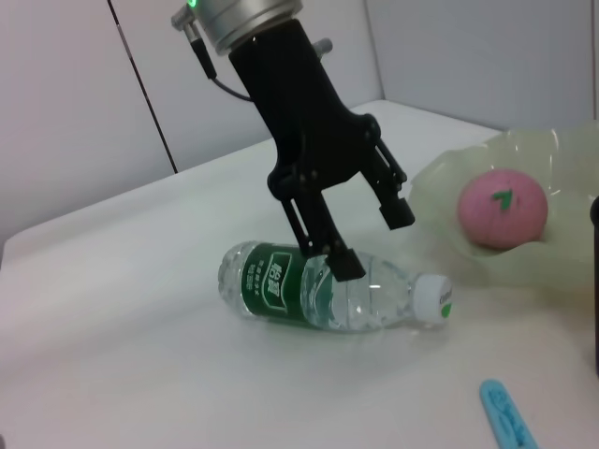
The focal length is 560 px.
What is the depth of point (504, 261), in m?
0.372
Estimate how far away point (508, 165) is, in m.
0.516
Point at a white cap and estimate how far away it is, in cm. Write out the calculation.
Pixel: (433, 303)
Edges: (432, 275), (432, 323)
Span in the image = 323 - 275 = 48 px
Real span ≈ 3.1 cm
Depth = focal length * real span / span in the image = 560 * 3.1 / 48 = 36.2 cm
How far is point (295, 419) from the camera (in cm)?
35.5
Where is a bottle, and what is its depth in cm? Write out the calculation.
Pixel: (267, 280)
Edges: (219, 278), (451, 302)
Span in the image = sqrt((451 - 219)^2 + (302 - 278)^2) = 233 px
Real span ≈ 17.6 cm
Depth = focal length * real span / span in the image = 560 * 17.6 / 233 = 42.3 cm
